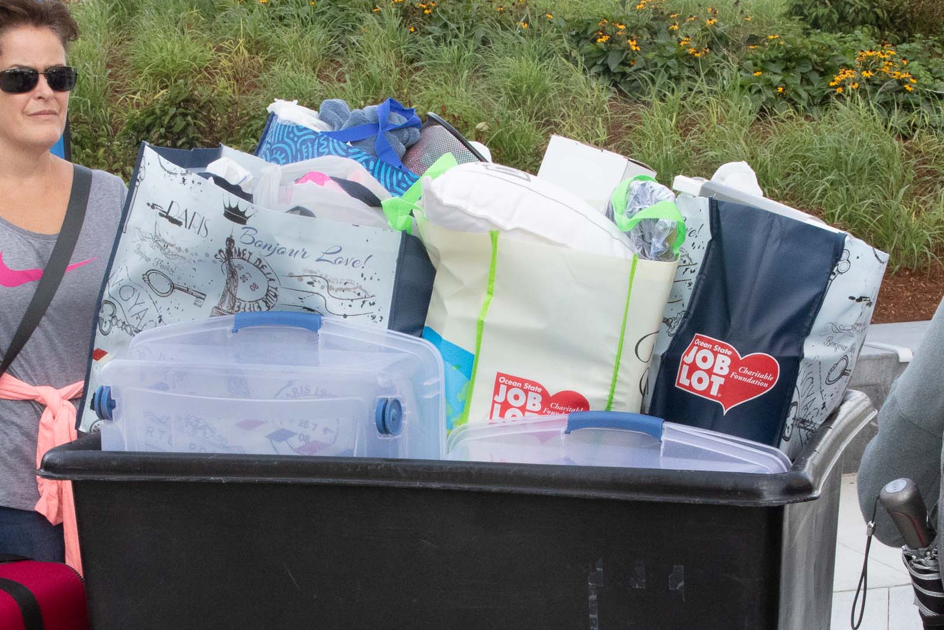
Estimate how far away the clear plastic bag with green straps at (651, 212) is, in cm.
214.6
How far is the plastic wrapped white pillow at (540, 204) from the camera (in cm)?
208.2
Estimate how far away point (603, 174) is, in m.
2.395
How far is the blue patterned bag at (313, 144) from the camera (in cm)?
258.0
